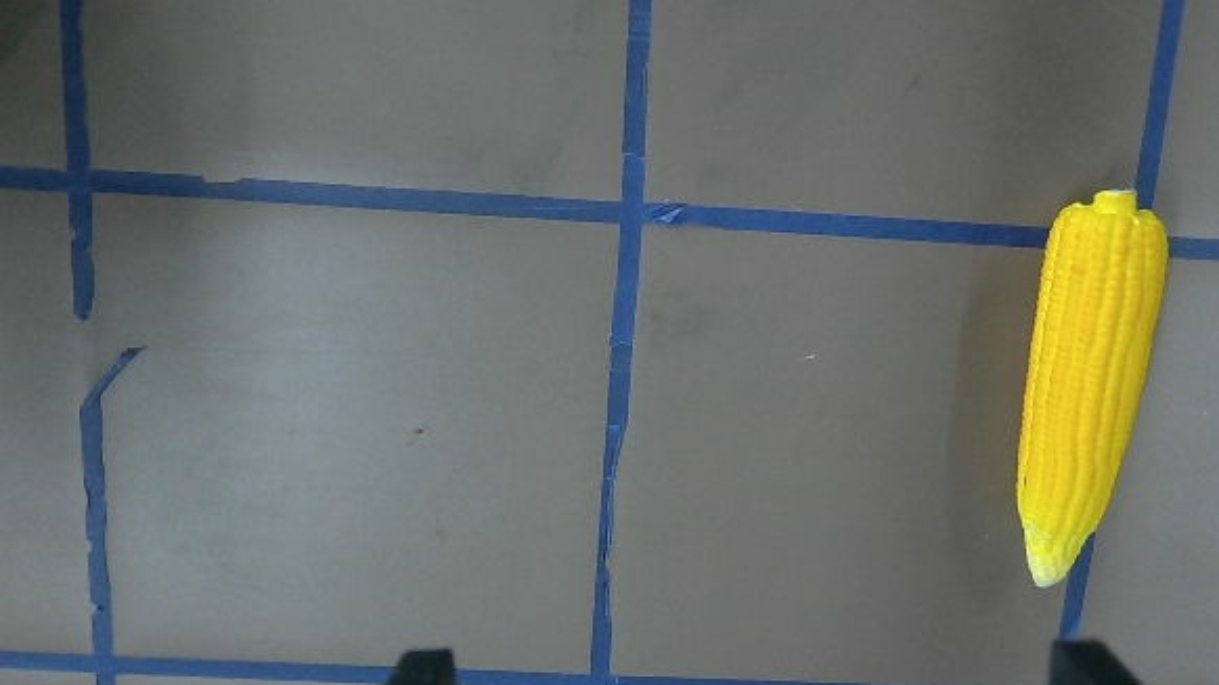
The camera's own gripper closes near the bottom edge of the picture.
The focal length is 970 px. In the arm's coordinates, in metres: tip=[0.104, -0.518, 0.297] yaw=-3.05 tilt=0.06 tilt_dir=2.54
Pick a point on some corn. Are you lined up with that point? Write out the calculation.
Corn: at (1104, 262)
Going straight down, the gripper lands at: (673, 348)
Offset right in the image ~ 0.182 m
Offset up in the image ~ 0.039 m
Image right, in the arm's axes = (cos(yaw), sin(yaw)) = (cos(-3.05), sin(-3.05)) = (-0.996, -0.091)
Image up, in the arm's axes = (-sin(yaw), cos(yaw)) = (0.091, -0.996)
Move = offset right * image right + offset up * image up = 0.182 * (-0.996, -0.091) + 0.039 * (0.091, -0.996) = (-0.178, -0.055) m
Goal = tip + move = (0.104, -0.518) + (-0.178, -0.055) = (-0.074, -0.573) m
Length of the move = sqrt((-0.178)**2 + (-0.055)**2) = 0.186 m
Lined up (within 0.02 m)? 0.186 >= 0.02, so no
